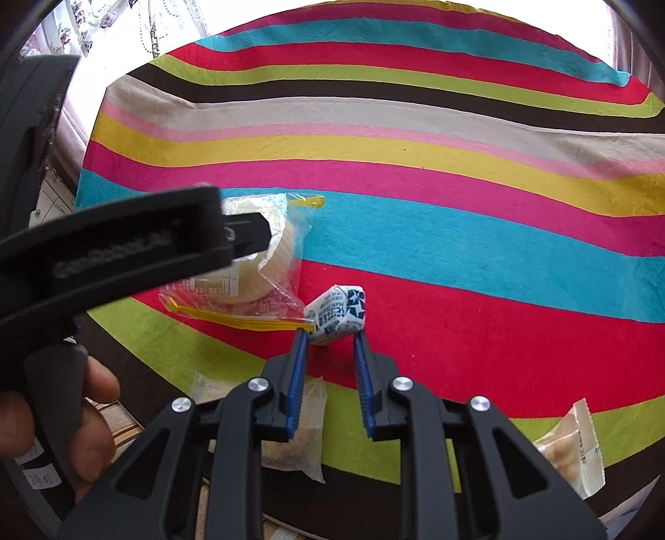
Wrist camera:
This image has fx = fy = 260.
The small white-and-blue wrapped snack @ (339, 314) is at a depth of 4 inches.
For the spot at pixel (459, 359) versus the spot at pixel (366, 490), closer to the camera is the spot at pixel (366, 490).
Seen from the camera, the spot at pixel (412, 141) lies at a depth of 8 inches.
Measured from the camera, the farther of the spot at pixel (425, 338) and the spot at pixel (299, 210) is the spot at pixel (299, 210).
In this image, the depth of the spot at pixel (368, 398) is roughly 3 inches.
The spot at pixel (373, 338) is at a depth of 5 inches.
The 3D distance between the small white-and-blue wrapped snack @ (339, 314) and the spot at pixel (425, 338) comes to 2 inches.
